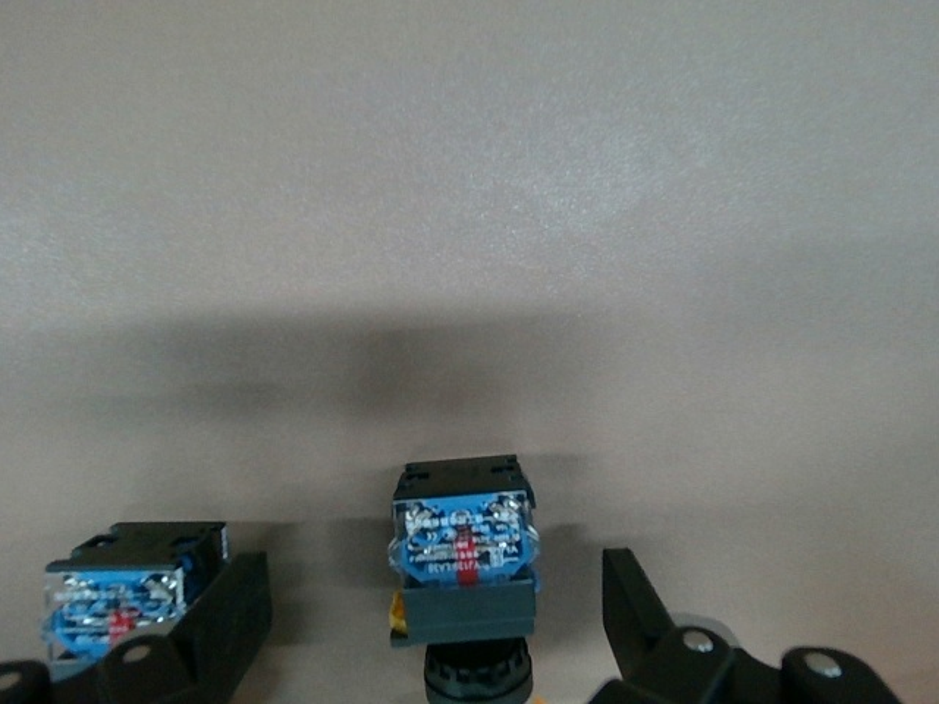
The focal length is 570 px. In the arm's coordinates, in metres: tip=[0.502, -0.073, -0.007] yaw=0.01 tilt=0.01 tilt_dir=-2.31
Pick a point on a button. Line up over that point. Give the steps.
Button: at (461, 565)
Going straight down, the gripper lands at: (435, 560)
Error right in the picture ≈ 0.008 m
Error up in the picture ≈ 0.010 m
Picture right, in the arm's axes = (cos(yaw), sin(yaw)) = (cos(0.01), sin(0.01)) = (1.000, 0.010)
Picture up, in the arm's axes = (-sin(yaw), cos(yaw)) = (-0.010, 1.000)
Move = error right · picture right + error up · picture up = 0.008 · (1.000, 0.010) + 0.010 · (-0.010, 1.000) = (0.008, 0.010) m
Target = tip + move = (0.502, -0.073) + (0.008, 0.010) = (0.510, -0.063) m
Length of the move = √(0.008² + 0.010²) = 0.013 m
Lined up before the move (within 0.02 m)? 0.013 < 0.02, so yes
